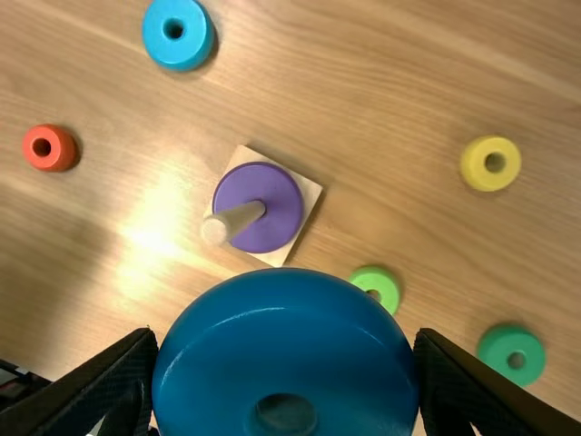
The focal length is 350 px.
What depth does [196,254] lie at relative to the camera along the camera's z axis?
340 mm

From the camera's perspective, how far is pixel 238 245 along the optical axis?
0.302m

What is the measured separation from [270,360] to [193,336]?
0.017 meters

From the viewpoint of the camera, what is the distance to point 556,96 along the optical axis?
309 millimetres

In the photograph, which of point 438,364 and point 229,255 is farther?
point 229,255

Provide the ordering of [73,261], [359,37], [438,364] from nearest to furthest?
[438,364] → [359,37] → [73,261]

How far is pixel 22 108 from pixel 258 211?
258mm

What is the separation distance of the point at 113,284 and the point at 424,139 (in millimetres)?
327

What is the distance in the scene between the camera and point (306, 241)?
1.094ft

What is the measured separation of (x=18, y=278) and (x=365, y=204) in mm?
351

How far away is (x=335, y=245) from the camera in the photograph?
0.333 metres

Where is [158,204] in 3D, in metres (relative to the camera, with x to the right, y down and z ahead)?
(-0.121, -0.014, 0.336)

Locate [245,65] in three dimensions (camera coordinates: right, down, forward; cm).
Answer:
(-3.5, -13.9, 31.8)

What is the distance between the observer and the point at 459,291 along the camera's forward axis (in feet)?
1.091

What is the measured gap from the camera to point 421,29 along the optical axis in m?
0.307

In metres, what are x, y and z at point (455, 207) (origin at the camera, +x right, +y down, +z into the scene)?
(0.157, -0.011, 0.324)

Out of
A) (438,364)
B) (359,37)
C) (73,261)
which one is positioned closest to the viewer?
(438,364)

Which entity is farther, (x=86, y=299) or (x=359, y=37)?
(x=86, y=299)

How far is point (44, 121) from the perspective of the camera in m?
0.332

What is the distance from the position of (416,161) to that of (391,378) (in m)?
0.275

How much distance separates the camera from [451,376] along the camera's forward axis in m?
0.065

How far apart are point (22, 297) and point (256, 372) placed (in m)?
0.381

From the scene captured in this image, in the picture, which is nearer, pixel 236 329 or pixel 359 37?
pixel 236 329
